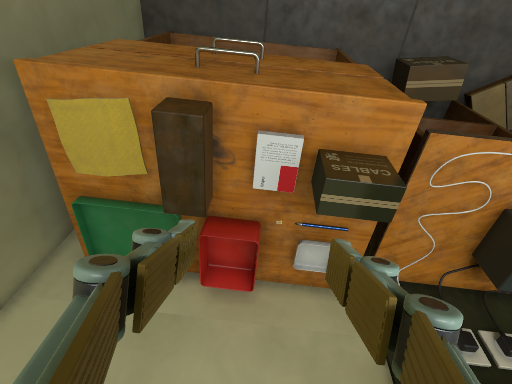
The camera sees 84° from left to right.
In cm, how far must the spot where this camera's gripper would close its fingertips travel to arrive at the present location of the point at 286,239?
49.5

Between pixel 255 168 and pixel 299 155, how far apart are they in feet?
0.292

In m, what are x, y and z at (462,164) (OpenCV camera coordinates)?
(0.425, -0.057, 0.588)

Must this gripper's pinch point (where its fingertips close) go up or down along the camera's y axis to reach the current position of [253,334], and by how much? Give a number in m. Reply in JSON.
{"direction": "down", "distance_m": 0.278}

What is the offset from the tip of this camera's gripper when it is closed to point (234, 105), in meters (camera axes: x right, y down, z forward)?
(-0.043, -0.201, 0.316)

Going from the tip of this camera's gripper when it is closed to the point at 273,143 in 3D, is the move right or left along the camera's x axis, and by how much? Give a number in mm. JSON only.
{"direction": "right", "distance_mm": 28}

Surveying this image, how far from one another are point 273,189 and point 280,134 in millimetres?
117

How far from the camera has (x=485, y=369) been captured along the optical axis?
2.019 feet

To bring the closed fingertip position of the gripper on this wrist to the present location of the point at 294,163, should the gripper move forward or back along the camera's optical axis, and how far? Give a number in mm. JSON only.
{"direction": "forward", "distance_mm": 353}

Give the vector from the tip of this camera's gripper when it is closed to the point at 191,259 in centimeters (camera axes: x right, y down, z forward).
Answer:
(-5.1, 0.2, 1.1)

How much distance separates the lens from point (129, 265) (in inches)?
4.76

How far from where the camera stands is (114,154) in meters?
0.581

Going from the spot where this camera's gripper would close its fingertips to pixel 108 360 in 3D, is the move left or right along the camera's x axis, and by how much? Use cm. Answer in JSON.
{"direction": "left", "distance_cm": 5.7}

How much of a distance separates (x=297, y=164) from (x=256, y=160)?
0.079m

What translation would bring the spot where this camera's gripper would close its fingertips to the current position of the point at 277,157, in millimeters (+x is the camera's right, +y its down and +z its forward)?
(37, -112, 349)

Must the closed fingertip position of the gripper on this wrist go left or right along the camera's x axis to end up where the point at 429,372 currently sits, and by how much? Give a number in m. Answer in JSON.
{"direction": "right", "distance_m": 0.050}

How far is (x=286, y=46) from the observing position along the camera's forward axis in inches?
44.12

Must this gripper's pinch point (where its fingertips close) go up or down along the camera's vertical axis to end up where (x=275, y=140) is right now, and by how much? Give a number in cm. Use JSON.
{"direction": "up", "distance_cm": 14.1}

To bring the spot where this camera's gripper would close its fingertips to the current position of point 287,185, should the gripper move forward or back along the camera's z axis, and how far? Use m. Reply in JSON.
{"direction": "forward", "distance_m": 0.382}

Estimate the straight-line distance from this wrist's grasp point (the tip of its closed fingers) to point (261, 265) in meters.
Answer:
0.562
